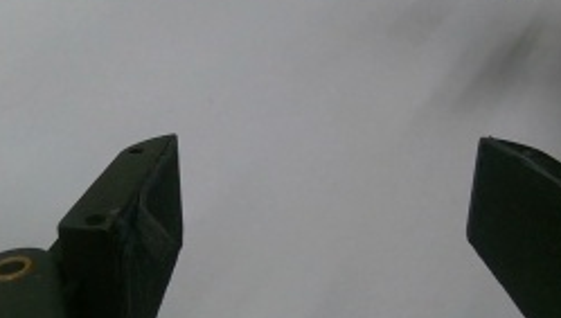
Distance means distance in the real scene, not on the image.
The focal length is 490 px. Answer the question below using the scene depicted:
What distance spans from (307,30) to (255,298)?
0.657 feet

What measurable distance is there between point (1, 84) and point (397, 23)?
0.874 ft

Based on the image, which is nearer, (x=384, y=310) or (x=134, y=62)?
(x=384, y=310)

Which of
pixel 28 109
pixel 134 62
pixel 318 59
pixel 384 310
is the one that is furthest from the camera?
pixel 318 59

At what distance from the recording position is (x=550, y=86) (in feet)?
1.129

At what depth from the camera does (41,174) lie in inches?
9.34

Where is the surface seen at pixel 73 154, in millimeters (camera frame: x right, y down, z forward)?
(-105, -2, 248)

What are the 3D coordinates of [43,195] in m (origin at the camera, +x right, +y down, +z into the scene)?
(-0.112, 0.017, 0.230)

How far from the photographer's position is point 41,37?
297 mm

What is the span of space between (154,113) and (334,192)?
10.9 cm

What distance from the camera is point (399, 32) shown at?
0.358 m

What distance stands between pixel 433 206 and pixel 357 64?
0.374ft

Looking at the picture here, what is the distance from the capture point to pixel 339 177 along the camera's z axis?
0.873 ft

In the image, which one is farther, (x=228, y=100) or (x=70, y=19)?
(x=70, y=19)

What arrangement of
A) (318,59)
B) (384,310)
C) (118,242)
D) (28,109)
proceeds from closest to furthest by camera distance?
(118,242)
(384,310)
(28,109)
(318,59)

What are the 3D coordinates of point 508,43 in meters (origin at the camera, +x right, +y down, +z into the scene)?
(0.171, -0.086, 0.369)

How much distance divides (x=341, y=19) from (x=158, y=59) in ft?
0.453

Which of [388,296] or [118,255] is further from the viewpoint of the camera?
[388,296]

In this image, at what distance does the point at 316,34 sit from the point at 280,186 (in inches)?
5.27

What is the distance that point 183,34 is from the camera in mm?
319

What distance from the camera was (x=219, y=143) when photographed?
26.7cm

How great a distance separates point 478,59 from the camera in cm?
35.2

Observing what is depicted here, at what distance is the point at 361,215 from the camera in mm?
252
